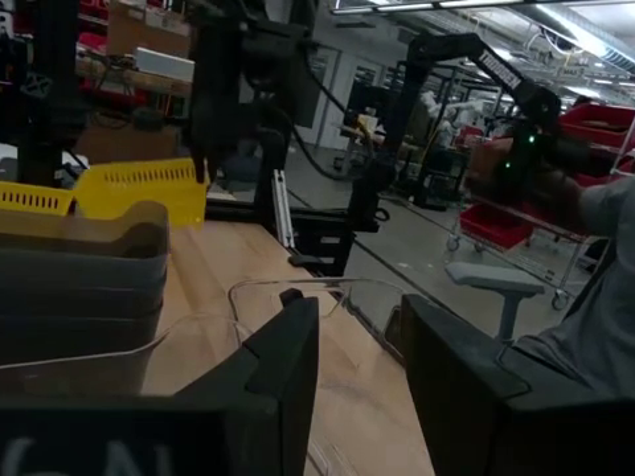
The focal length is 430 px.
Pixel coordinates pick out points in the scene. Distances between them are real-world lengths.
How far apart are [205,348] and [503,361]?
15.49 inches

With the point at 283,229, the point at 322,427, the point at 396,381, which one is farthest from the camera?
the point at 283,229

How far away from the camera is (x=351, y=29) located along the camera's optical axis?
4.79 m

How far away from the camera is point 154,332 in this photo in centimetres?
32.0

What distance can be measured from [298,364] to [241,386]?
1.2 cm

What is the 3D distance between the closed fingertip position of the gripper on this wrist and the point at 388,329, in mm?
442

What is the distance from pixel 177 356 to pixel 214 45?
0.32 meters

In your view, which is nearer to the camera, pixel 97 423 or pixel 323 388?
pixel 97 423

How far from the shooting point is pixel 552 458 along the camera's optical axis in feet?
0.16

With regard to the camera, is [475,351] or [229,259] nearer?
[475,351]

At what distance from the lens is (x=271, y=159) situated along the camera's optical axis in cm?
82.7

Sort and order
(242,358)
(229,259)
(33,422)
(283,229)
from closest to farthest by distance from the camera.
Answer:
(33,422), (242,358), (229,259), (283,229)

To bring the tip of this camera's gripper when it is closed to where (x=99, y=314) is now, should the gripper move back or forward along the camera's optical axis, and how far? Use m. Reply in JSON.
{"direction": "forward", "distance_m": 0.179}

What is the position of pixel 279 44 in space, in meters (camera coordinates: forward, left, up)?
(0.472, 0.041, 0.213)

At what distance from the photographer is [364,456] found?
0.35 m

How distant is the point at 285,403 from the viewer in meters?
0.06

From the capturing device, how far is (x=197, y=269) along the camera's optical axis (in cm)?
61.3

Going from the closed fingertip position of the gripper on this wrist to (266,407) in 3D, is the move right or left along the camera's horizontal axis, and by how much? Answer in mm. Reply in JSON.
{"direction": "left", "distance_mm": 19}

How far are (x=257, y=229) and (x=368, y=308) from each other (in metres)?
0.34

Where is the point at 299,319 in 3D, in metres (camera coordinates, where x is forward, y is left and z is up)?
(0.087, 0.004, -0.017)

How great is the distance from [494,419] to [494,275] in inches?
38.72

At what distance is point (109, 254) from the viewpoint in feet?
1.34

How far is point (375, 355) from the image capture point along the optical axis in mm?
494

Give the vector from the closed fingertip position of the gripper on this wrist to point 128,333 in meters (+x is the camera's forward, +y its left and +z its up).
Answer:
(0.193, 0.145, -0.047)

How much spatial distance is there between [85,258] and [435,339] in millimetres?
255

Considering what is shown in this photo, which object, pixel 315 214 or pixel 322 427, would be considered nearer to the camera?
pixel 322 427

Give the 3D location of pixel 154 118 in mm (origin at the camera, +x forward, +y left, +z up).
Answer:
(522, 198, 145)
